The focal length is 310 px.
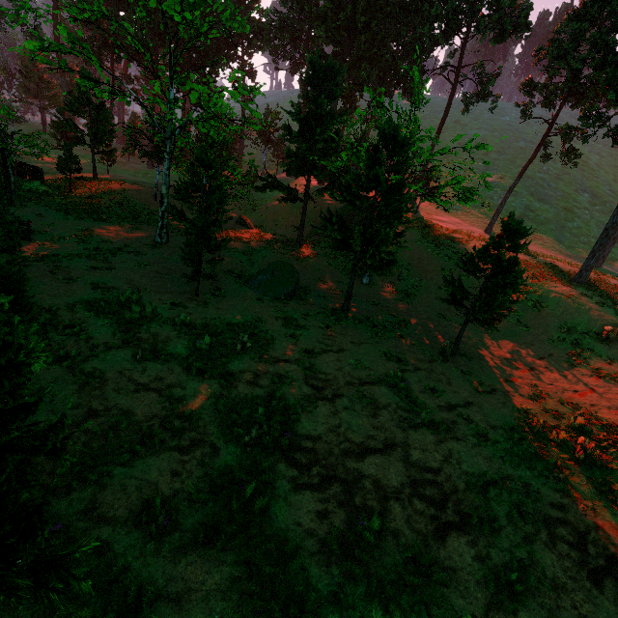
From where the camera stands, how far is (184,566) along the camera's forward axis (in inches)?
190

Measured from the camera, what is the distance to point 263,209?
1369 inches

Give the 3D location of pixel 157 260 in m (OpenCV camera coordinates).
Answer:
(-8.46, -2.73, 17.30)

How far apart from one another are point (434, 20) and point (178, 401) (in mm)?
42093

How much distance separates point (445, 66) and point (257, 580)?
4469cm

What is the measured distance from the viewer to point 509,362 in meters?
14.8

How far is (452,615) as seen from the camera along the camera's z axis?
4.88 m

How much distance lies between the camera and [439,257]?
78.4 ft

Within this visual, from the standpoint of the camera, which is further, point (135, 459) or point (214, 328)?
point (214, 328)

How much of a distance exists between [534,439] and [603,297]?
1604 centimetres

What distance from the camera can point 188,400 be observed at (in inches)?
320

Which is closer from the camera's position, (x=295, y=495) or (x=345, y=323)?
(x=295, y=495)

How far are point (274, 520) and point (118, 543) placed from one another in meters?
2.54

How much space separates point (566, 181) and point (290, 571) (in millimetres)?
69796

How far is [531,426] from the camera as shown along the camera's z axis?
398 inches

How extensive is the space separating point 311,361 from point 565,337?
15.0 m

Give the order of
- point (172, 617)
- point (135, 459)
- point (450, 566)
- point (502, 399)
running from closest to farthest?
point (172, 617) → point (450, 566) → point (135, 459) → point (502, 399)

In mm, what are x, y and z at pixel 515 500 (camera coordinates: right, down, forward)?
(4837, 4497, 7250)

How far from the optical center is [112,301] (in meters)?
11.8

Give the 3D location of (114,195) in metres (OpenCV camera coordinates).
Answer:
(-16.91, -9.86, 26.86)

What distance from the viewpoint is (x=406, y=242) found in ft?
83.9

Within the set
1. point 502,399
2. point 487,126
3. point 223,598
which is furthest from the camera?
point 487,126

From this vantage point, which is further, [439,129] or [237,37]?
[237,37]
